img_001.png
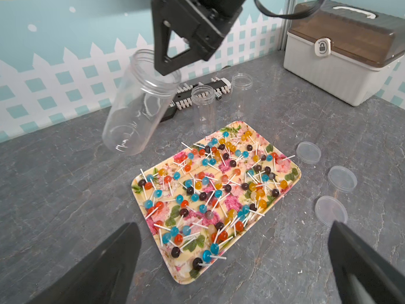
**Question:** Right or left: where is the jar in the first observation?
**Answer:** Left

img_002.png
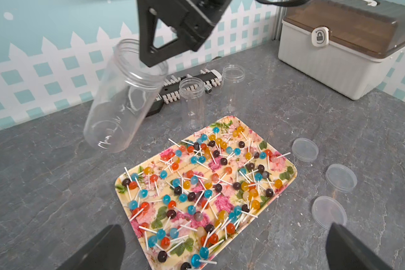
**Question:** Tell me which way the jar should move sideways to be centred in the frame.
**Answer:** Right

